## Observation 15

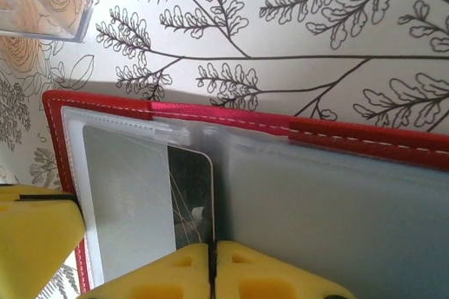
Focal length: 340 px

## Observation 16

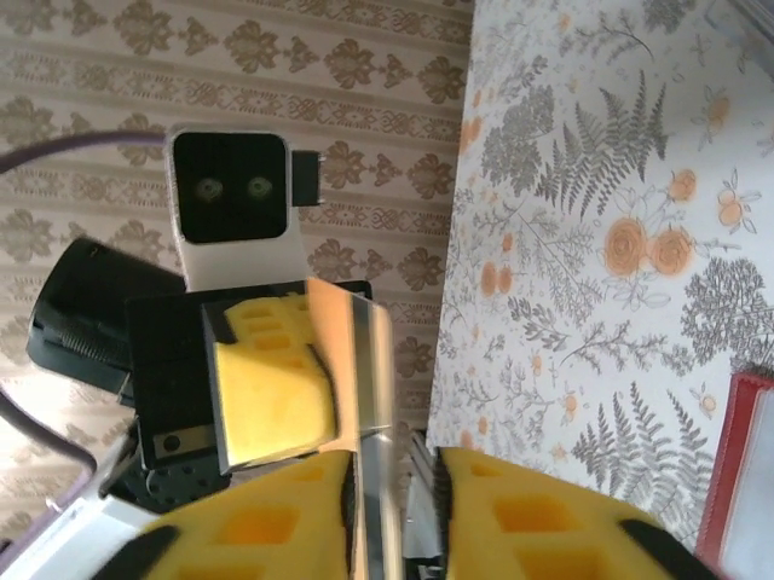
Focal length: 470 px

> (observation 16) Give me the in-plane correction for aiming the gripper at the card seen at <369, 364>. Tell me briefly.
You'd go 0.005 meters left and 0.016 meters up.
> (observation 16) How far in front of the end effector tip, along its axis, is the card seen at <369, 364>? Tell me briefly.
Close to 0.013 meters.
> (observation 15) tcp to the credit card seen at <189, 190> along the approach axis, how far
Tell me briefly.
Something like 0.006 meters.
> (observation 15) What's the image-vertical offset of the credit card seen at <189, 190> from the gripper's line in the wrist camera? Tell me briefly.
Just 0.018 meters up.
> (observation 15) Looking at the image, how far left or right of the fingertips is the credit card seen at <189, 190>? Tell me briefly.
It's 0.006 meters left.
